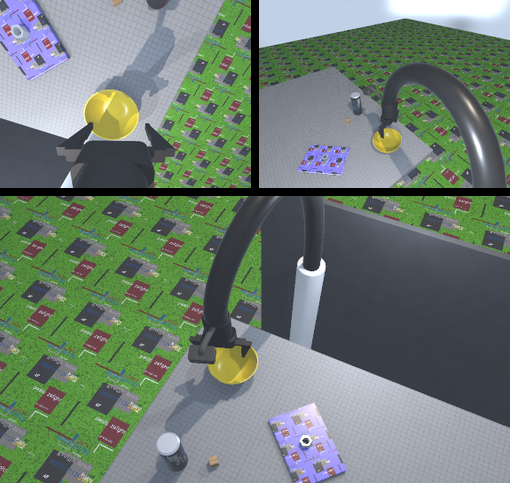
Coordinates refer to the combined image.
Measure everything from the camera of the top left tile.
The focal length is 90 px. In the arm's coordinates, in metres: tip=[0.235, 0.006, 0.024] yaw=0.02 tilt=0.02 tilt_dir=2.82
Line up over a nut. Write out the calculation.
Nut: at (17, 32)
Going straight down, the gripper lands at: (121, 108)
Gap right in the picture ≈ -0.238 m
Gap up in the picture ≈ 0.188 m
Picture right, in the arm's axes = (cos(yaw), sin(yaw)) = (cos(0.02), sin(0.02)) = (1.000, 0.020)
Picture up, in the arm's axes = (-sin(yaw), cos(yaw)) = (-0.020, 1.000)
Move = gap right × picture right + gap up × picture up = -0.238 × (1.000, 0.020) + 0.188 × (-0.020, 1.000) = (-0.242, 0.183) m
Goal = tip + move = (0.235, 0.006) + (-0.242, 0.183) = (-0.007, 0.189) m
Distance to move = √((-0.242)² + 0.183²) = 0.303 m
Already lined up (within 0.02 m)? 0.303 ≥ 0.02, so no
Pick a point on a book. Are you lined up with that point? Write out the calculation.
Book: at (39, 41)
Going straight down, the gripper lands at: (121, 108)
Gap right in the picture ≈ -0.196 m
Gap up in the picture ≈ 0.170 m
Picture right, in the arm's axes = (cos(yaw), sin(yaw)) = (cos(0.02), sin(0.02)) = (1.000, 0.020)
Picture up, in the arm's axes = (-sin(yaw), cos(yaw)) = (-0.020, 1.000)
Move = gap right × picture right + gap up × picture up = -0.196 × (1.000, 0.020) + 0.170 × (-0.020, 1.000) = (-0.199, 0.166) m
Goal = tip + move = (0.235, 0.006) + (-0.199, 0.166) = (0.036, 0.172) m
Distance to move = √((-0.199)² + 0.166²) = 0.259 m
Lined up (within 0.02 m)? 0.259 ≥ 0.02, so no
